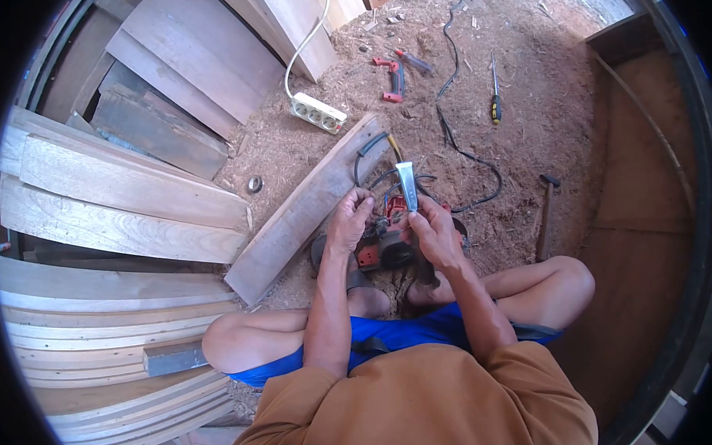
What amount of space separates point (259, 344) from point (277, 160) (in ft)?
1.619

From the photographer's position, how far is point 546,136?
59.1 cm

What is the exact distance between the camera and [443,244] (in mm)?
354

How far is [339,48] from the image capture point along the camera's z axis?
0.630 metres

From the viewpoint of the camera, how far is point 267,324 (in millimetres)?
414

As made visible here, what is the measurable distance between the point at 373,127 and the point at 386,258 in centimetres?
31.6

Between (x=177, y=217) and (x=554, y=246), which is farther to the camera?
(x=554, y=246)

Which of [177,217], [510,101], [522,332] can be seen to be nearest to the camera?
[522,332]

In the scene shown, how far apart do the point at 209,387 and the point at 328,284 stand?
686 mm

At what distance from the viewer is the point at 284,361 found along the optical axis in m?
0.376

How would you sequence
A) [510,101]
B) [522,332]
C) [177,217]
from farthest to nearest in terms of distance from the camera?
[510,101] → [177,217] → [522,332]

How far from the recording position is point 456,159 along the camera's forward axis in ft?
2.076

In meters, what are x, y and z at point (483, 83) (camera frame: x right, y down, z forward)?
(0.418, -0.463, 0.623)

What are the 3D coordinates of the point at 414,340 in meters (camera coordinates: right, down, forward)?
(0.111, 0.225, 0.416)

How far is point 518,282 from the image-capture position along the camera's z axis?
1.297 ft

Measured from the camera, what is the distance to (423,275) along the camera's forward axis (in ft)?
1.400

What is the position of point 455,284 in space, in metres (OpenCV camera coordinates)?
(0.162, 0.102, 0.363)

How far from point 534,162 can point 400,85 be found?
1.619 ft

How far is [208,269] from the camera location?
2.281 ft

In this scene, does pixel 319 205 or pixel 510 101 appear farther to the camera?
pixel 510 101

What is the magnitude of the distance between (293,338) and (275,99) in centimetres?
66.6

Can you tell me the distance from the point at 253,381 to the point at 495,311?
0.456 m
